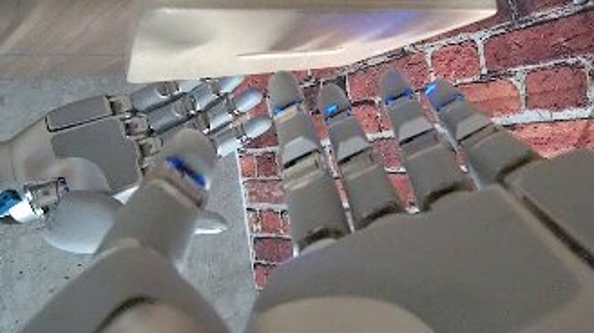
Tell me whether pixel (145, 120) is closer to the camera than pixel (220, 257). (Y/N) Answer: Y
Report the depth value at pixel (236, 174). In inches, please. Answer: roughly 46.3 in
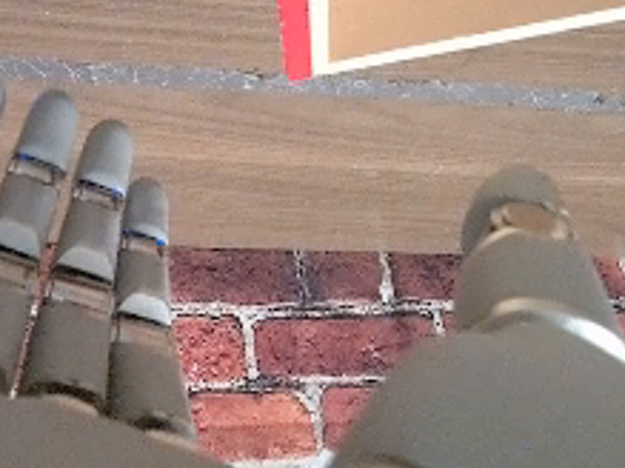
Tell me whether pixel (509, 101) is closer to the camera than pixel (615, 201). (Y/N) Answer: Y
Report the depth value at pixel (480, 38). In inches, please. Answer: roughly 8.9 in
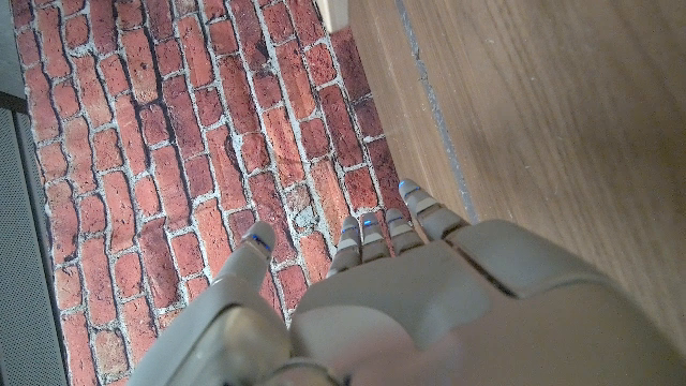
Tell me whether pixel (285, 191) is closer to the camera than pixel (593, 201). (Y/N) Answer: N
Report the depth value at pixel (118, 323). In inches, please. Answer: roughly 20.3 in
